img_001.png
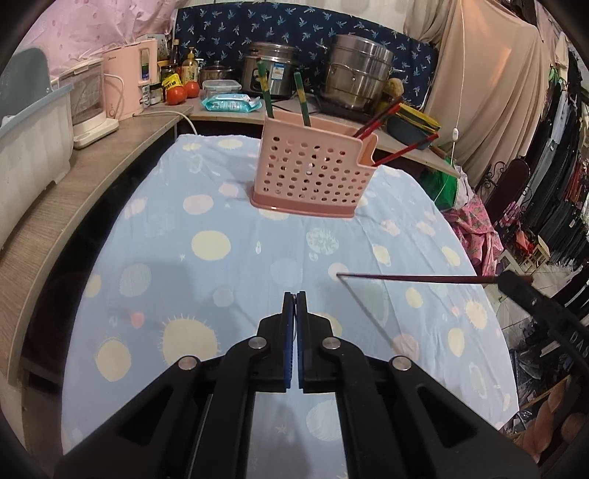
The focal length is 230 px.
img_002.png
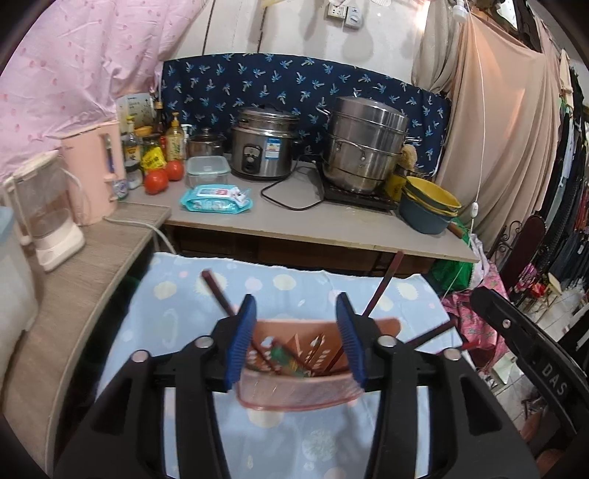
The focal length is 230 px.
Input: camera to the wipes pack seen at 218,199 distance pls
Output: About 22.9 in from the camera.
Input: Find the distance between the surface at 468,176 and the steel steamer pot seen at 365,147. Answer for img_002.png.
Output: About 27.8 in.
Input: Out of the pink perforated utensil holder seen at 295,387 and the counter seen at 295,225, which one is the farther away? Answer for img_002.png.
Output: The counter lies farther out.
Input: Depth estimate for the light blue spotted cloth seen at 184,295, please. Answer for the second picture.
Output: I'd say 14.6 in.
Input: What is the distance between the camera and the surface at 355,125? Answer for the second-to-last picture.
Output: Around 31.0 in.
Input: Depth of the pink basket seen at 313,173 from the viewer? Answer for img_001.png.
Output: Estimated at 12.6 in.
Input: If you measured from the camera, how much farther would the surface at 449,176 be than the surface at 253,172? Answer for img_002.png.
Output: Close to 6.0 in.
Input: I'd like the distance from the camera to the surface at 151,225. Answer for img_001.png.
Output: Roughly 11.1 in.
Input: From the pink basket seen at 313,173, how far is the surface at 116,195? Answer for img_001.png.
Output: Close to 14.3 in.
